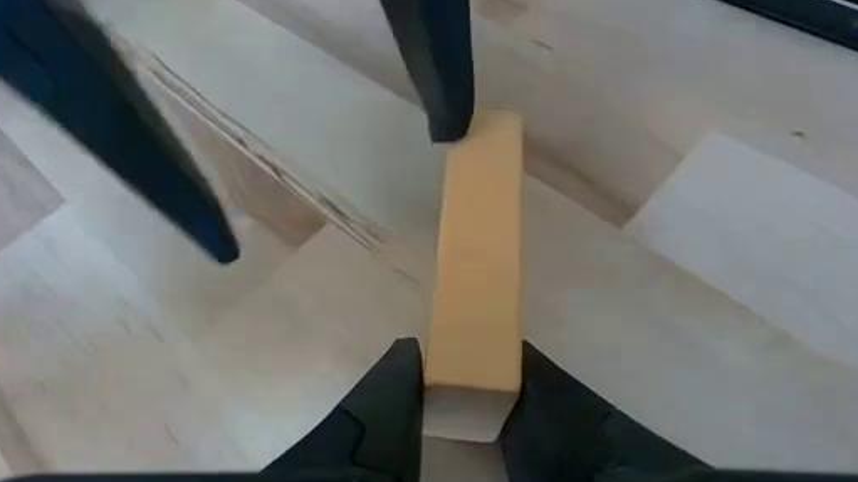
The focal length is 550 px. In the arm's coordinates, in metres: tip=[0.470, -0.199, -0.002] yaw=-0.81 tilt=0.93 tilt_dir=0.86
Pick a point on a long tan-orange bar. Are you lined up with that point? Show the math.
Long tan-orange bar: at (477, 254)
Where the gripper would land if lowered vertically: (460, 368)
Gap right in the picture ≈ 0.005 m
Gap up in the picture ≈ 0.012 m
Picture right, in the arm's axes = (cos(yaw), sin(yaw)) = (cos(-0.81), sin(-0.81)) = (0.689, -0.724)
Picture up, in the arm's axes = (-sin(yaw), cos(yaw)) = (0.724, 0.689)
Move = gap right * picture right + gap up * picture up = 0.005 * (0.689, -0.724) + 0.012 * (0.724, 0.689) = (0.012, 0.005) m
Target = tip + move = (0.470, -0.199) + (0.012, 0.005) = (0.482, -0.194) m
Length of the move = sqrt(0.012^2 + 0.005^2) = 0.013 m
Lined up (within 0.02 m)? 0.013 < 0.02, so yes
